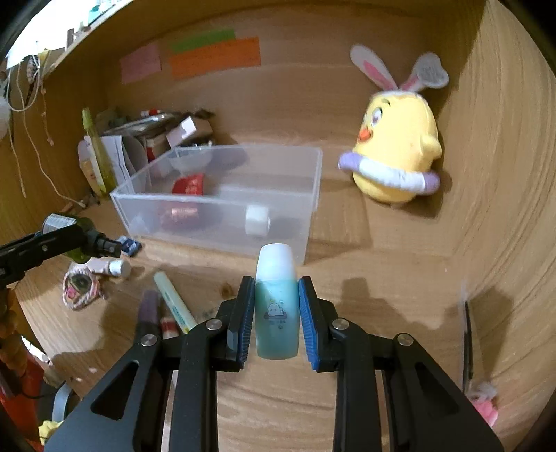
Question: Is a rightward move in the image the correct choice for getting from the yellow plush chick at [398, 135] to the blue bottle at [277, 292]?
Answer: No

Question: If the blue bottle at [277, 292] is tapped gently on its right side as the camera sees it, so it shifts a bit, are the yellow plush chick at [398, 135] and the blue bottle at [277, 292] further apart or closer together afterwards?
Answer: Further apart

Question: In a re-render with exponential distance fog, which would show stronger contrast, the small white roll at [257, 218] or the blue bottle at [277, 292]?
Answer: The blue bottle

Question: Turn the image a quarter turn counterclockwise. Which of the yellow plush chick at [398, 135] or the small white roll at [257, 218] would then be further right?
Answer: The small white roll

Question: Would the yellow plush chick at [398, 135] need a longer hook than the blue bottle at [277, 292] to pull it in to the camera?
Answer: Yes

